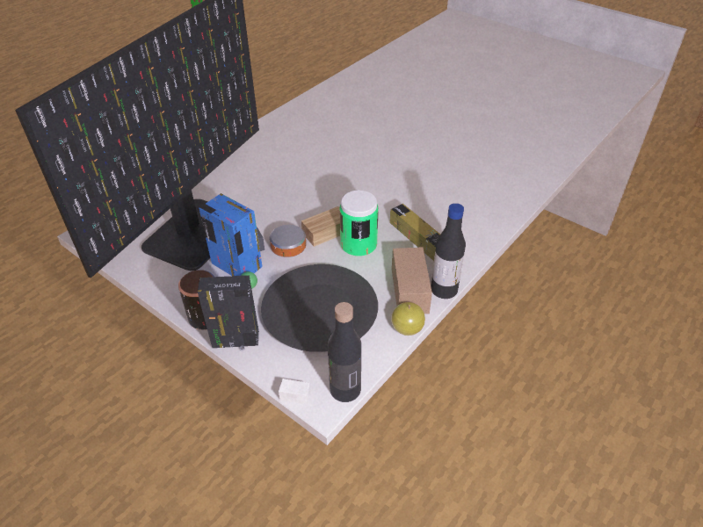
### What depth would a depth sensor at the camera report for the box near (411, 277)?
(a) 235 centimetres
(b) 129 centimetres
b

### Estimate how far from the lens the block near (322, 227) is.
(a) 70 centimetres
(b) 300 centimetres
(c) 145 centimetres
c

### Which one is more distant from the lens: the can near (287, 241) or the spot at pixel (517, 523)?
(a) the spot at pixel (517, 523)
(b) the can near (287, 241)
a

### Could you estimate how much farther the spot at pixel (230, 188) is from the camera than the spot at pixel (244, 297)?
(a) 26 centimetres
(b) 48 centimetres
b

### Estimate the distance that separates the spot at pixel (401, 272) and the box near (411, 277).
(a) 5 centimetres
(b) 3 centimetres
(c) 1 centimetre
(d) 11 centimetres
b

### What's the distance to the spot at pixel (295, 396) from the camera position?
(a) 75 centimetres
(b) 113 centimetres
(c) 49 centimetres
(d) 32 centimetres
b

### Can you tell how far the spot at pixel (698, 346) is from the camera?
(a) 380 centimetres
(b) 217 centimetres
(c) 666 centimetres
b

